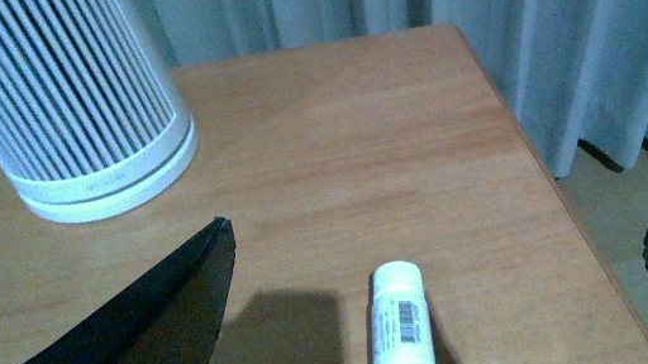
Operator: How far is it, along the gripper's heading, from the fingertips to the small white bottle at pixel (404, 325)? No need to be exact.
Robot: 8 cm.
